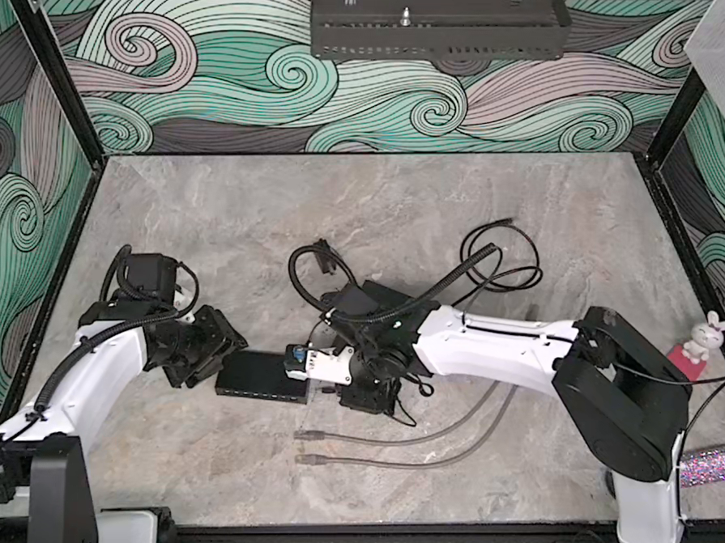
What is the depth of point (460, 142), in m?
1.265
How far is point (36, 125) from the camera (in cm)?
106.7
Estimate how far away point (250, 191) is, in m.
1.192
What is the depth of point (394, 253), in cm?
108.6
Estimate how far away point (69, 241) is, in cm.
116.4
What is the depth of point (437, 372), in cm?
64.6
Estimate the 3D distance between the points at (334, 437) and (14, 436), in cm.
51.3
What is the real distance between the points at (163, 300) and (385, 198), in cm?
56.4
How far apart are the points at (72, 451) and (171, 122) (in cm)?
86.8
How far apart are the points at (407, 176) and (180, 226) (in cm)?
46.6
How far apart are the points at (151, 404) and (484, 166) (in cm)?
78.2
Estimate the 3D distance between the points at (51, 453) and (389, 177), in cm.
87.5
